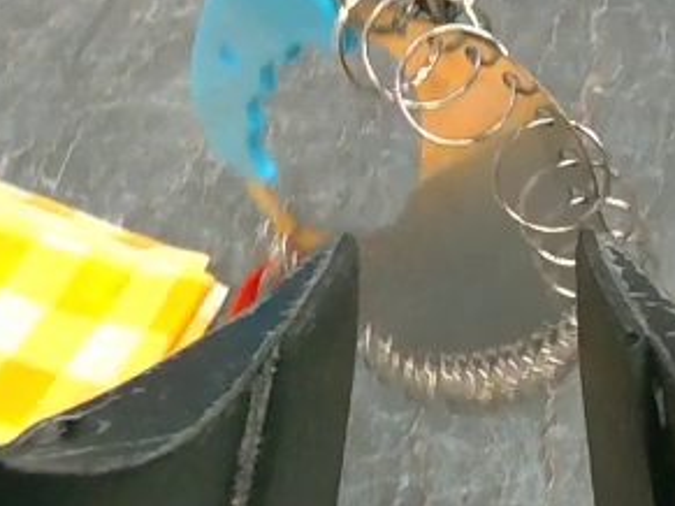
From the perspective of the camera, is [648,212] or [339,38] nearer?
[339,38]

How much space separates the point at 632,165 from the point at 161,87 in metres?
0.244

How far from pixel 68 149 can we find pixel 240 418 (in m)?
0.406

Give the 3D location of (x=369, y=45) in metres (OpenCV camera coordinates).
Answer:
(0.006, -0.040, 0.174)

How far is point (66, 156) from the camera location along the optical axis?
461mm

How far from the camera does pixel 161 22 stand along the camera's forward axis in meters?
0.516

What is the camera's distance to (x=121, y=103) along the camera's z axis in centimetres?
48.0

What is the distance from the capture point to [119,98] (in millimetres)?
482

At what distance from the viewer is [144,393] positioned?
9.0 centimetres

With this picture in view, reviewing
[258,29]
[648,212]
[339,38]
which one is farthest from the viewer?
[648,212]

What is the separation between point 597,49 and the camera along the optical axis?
465mm

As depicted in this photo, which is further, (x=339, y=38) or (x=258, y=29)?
(x=258, y=29)

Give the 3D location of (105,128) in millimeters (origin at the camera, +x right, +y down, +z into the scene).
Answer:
(-114, -63, 470)

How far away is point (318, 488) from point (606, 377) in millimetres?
39

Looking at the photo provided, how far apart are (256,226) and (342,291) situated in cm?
29.3

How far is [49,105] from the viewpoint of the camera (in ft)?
1.592

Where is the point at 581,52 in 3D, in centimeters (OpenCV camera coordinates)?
(12.9, -10.6, 46.5)

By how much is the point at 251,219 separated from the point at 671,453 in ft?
1.153

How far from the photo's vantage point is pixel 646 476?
0.091 metres

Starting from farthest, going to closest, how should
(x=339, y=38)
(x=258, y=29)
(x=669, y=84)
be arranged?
1. (x=669, y=84)
2. (x=258, y=29)
3. (x=339, y=38)

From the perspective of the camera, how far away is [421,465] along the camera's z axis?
0.345 meters

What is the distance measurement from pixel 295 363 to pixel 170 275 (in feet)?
0.979
